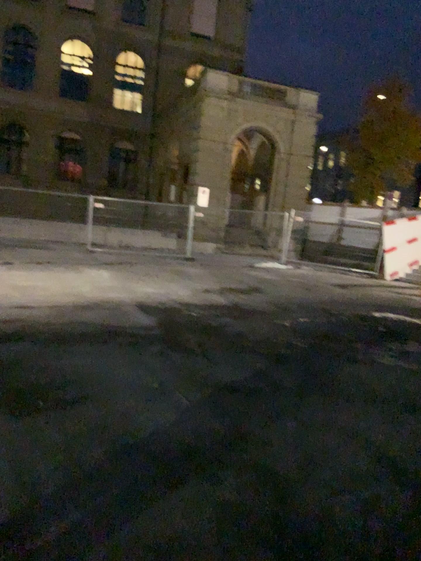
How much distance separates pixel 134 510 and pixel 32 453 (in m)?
0.87

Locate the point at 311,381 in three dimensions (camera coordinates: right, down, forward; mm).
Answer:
(1002, 1054, 4629)

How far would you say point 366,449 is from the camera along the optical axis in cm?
329

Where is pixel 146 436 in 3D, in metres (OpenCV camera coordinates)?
(-0.43, 1.12, 3.25)

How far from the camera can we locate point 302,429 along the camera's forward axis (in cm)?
354

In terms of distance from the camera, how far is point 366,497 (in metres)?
2.69

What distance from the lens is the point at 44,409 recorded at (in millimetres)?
3557

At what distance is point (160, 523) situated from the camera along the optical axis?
2.33m

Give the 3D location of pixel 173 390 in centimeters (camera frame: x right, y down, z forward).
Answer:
(-32, 102, 413)

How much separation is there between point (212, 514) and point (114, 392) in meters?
1.76

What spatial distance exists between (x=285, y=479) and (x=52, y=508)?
51.9 inches

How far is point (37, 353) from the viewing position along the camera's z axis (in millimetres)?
4824

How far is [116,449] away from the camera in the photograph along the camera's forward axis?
303 cm

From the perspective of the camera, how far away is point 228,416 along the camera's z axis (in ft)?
12.1

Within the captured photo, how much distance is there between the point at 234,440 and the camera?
3283 millimetres
